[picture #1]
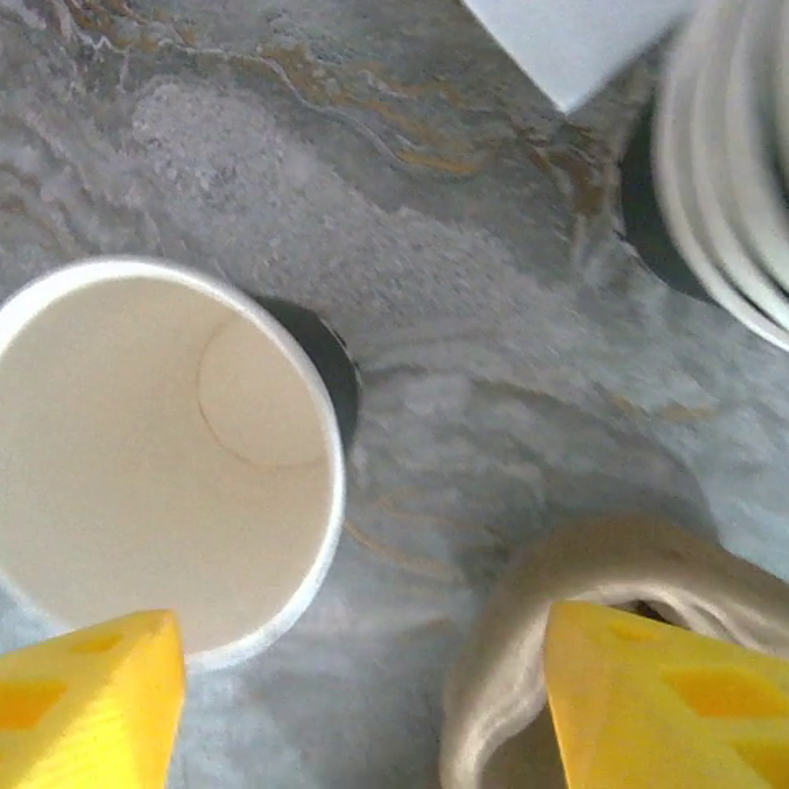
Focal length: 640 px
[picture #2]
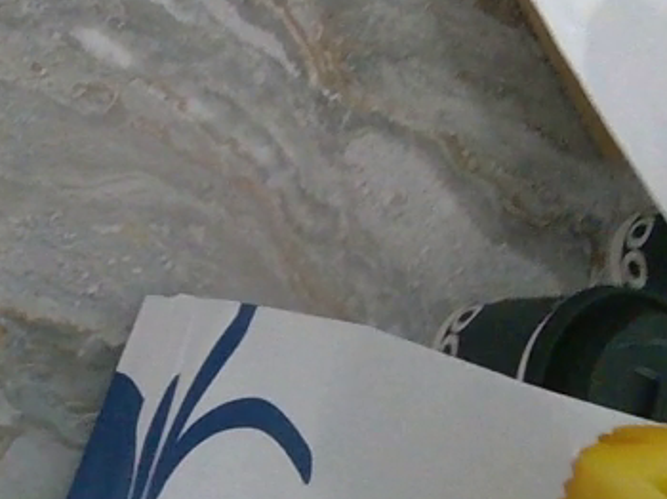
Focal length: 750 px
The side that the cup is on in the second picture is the right.
